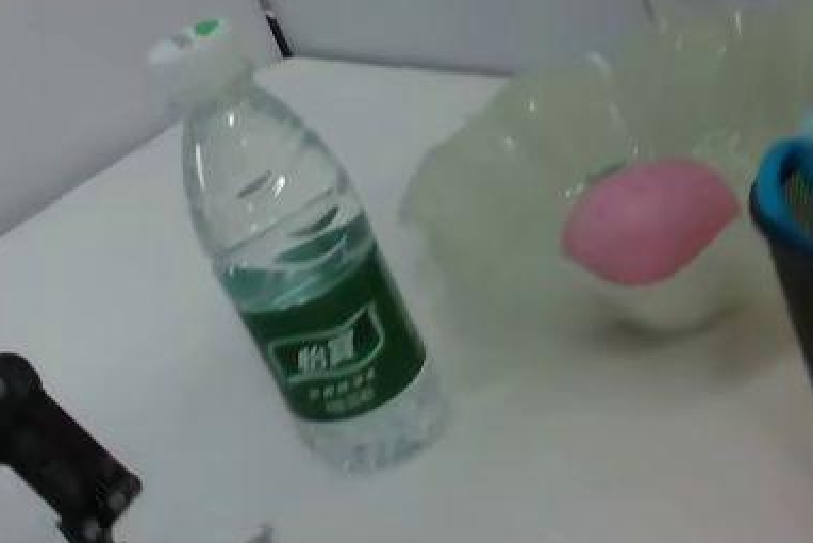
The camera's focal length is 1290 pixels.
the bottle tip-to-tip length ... 18.0 centimeters
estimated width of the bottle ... 5.8 centimeters
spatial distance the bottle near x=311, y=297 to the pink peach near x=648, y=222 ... 12.4 centimeters
